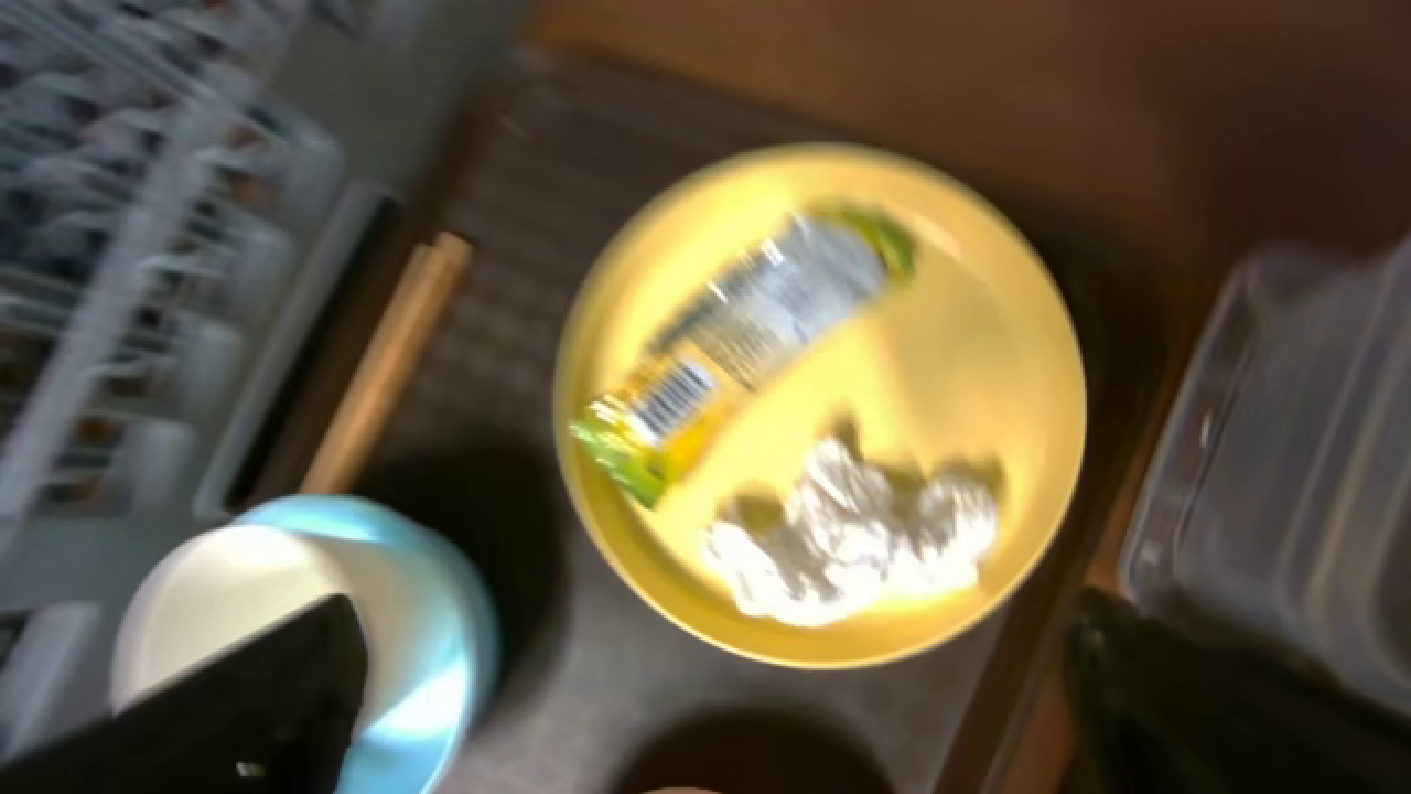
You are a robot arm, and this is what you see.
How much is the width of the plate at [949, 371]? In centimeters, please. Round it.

That'd be about 19 cm.

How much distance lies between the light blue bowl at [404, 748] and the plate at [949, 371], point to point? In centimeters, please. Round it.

About 24 cm.

